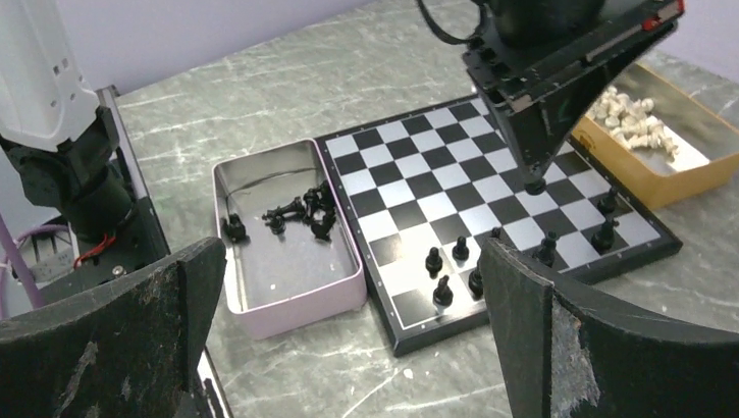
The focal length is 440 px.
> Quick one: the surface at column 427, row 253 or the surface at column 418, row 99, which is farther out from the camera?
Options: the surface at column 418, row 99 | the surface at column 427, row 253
the surface at column 418, row 99
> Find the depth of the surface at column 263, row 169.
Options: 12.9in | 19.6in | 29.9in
19.6in
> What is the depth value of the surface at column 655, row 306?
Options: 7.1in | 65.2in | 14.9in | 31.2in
14.9in
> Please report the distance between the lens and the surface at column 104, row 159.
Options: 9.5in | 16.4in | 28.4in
16.4in
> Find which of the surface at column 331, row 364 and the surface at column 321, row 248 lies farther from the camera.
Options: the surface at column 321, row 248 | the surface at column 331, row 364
the surface at column 321, row 248
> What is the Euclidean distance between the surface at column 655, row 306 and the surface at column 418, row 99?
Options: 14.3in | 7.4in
14.3in
